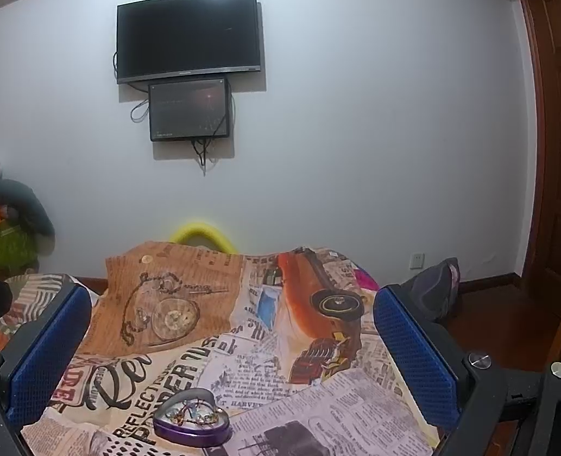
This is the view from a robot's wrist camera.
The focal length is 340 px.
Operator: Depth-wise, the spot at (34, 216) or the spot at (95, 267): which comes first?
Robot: spot at (34, 216)
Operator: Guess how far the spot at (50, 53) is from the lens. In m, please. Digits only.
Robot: 1.37
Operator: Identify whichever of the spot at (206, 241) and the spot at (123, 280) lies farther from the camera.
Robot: spot at (206, 241)
